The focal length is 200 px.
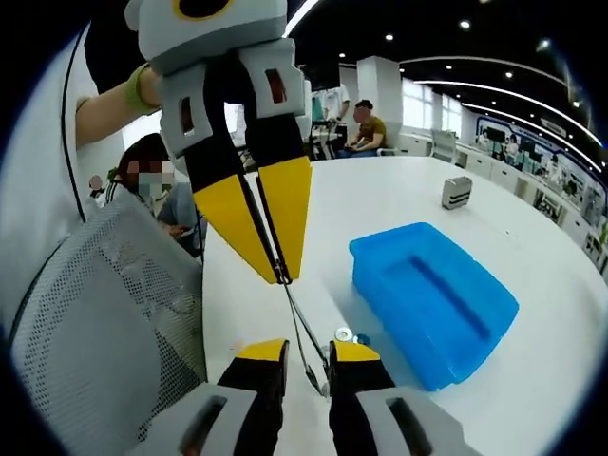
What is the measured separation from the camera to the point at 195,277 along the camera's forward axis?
24.8cm

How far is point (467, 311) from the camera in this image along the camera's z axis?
158 mm

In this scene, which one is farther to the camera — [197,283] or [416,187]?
[416,187]

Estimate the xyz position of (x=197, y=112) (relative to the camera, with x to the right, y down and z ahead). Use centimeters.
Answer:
(-4.7, -5.6, 6.3)

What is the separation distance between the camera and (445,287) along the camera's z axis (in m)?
0.192

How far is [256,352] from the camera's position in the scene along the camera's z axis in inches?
3.21

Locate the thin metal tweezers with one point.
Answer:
[308,331]

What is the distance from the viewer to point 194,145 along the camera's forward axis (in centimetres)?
6.6

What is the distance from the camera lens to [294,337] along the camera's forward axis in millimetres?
171

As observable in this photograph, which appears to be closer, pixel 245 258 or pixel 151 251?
pixel 245 258

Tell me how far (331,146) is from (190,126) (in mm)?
2331

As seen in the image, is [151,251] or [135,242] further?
[151,251]

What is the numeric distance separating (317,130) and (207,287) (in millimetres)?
2286

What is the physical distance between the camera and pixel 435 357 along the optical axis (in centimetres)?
10.1

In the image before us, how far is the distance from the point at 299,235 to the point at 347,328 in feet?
0.449

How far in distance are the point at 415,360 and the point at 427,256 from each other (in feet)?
0.454

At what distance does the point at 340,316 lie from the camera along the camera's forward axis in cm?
18.7

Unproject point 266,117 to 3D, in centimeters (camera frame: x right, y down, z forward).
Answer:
(-1.6, -4.9, 6.6)
